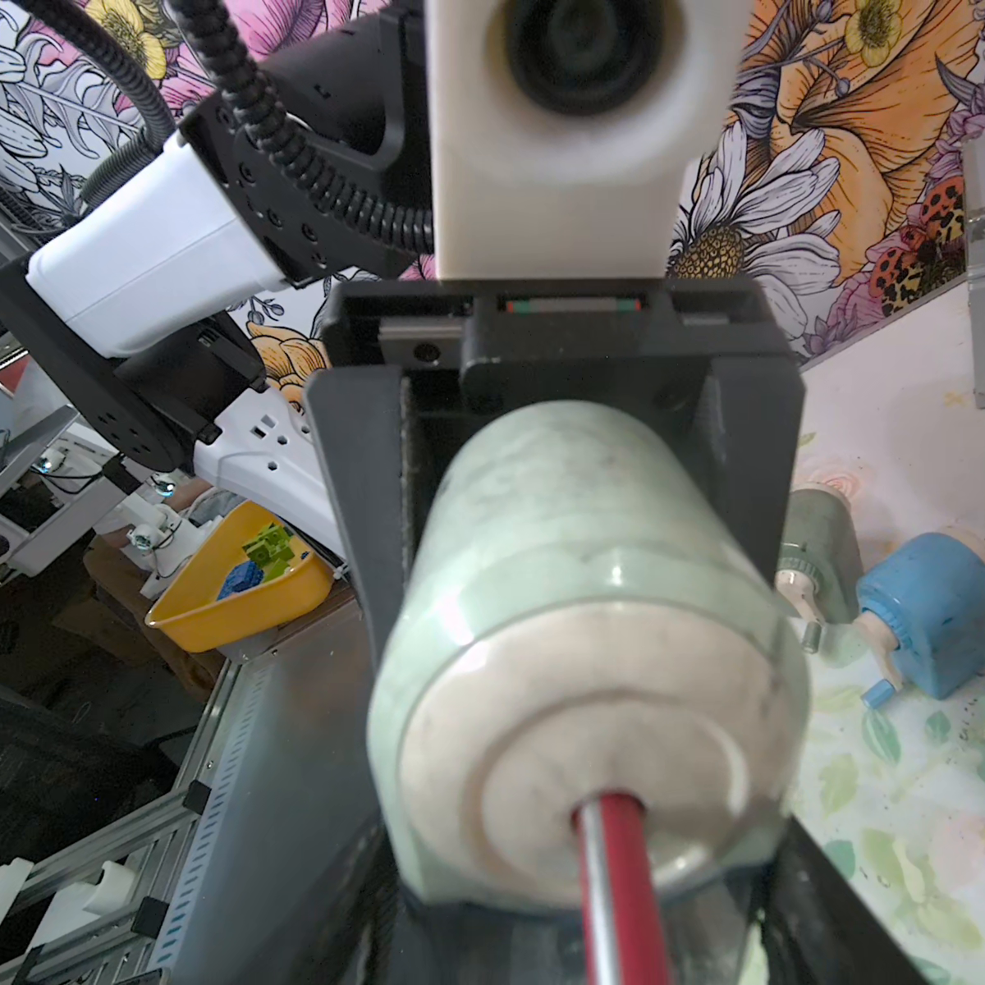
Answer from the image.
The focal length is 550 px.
Q: Quick one: lateral offset from the jaws to the blue sharpener?
A: right by 7.9 in
Q: Need depth of the blue sharpener from the camera.
A: approx. 12.4 in
